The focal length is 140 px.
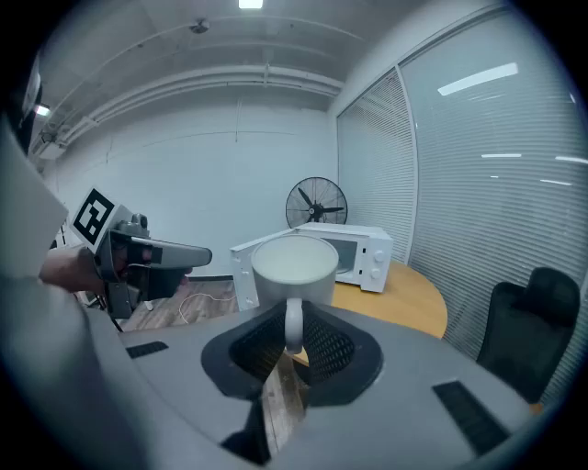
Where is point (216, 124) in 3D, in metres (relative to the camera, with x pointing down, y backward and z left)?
(-1.530, -1.483, 1.099)

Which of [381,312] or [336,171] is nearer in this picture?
[381,312]

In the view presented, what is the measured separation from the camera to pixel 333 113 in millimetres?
1609

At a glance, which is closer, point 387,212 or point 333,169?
point 387,212

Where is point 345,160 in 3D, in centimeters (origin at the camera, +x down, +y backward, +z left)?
(-93.0, -157.3, -63.7)

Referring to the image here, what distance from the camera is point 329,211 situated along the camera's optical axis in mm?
1534

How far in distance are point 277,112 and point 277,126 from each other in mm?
248

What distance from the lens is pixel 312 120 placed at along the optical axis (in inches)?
69.64

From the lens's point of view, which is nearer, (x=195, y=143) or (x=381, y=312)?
(x=381, y=312)

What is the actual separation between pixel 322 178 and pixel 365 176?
1.492 feet

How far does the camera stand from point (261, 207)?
183.0cm

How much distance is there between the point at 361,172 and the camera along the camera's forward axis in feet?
4.355

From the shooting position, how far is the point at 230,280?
1889 millimetres

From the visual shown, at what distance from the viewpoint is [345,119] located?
144.0 cm

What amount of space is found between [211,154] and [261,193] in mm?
881

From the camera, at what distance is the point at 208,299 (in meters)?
1.410

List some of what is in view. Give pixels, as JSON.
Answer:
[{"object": "cup", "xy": [295, 261]}]

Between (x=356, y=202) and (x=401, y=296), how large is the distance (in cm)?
115.7
